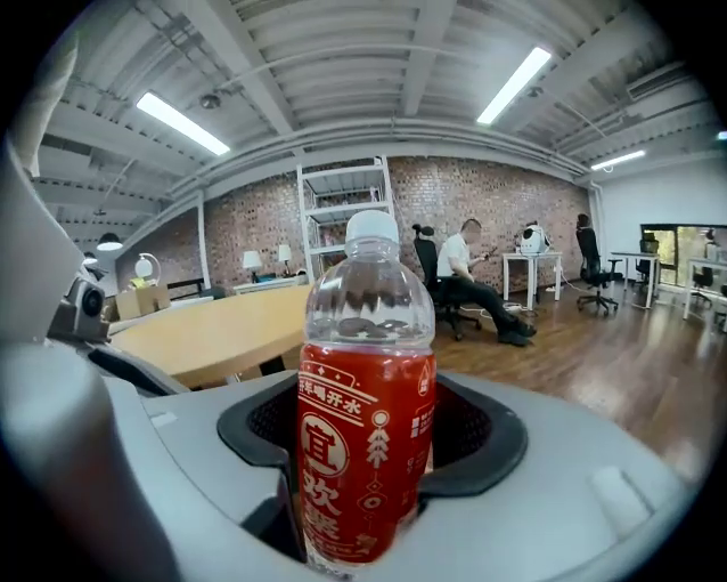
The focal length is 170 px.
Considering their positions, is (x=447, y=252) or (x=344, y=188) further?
(x=344, y=188)

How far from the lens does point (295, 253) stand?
7.961 ft

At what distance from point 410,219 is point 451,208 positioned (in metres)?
0.68

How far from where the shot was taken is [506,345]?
1225 mm

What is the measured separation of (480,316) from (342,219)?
2.25 meters

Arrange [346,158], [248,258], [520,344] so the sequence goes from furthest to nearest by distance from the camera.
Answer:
[346,158], [248,258], [520,344]

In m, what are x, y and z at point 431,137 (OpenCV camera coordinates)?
(0.952, -2.158, 1.824)

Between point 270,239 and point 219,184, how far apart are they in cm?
155.9

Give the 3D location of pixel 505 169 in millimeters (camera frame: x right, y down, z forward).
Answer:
(2468, -2103, 2068)

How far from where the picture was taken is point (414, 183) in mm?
2201

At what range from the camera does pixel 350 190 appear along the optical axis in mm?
2174

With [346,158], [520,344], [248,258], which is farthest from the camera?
[346,158]

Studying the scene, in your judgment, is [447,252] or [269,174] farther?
[269,174]

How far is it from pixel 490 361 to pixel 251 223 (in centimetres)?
343.8

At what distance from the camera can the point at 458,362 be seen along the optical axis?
3.880 ft

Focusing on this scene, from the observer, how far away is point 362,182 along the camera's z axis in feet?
6.42

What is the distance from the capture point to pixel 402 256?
7.858 feet

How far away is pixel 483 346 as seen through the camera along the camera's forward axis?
1.31 metres

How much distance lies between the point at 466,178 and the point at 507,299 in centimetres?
204.3

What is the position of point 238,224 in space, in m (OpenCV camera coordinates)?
(-2.044, -1.080, 2.340)

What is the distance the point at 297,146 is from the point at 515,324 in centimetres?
328.7

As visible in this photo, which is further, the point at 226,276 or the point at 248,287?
the point at 226,276

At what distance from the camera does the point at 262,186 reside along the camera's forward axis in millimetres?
2233
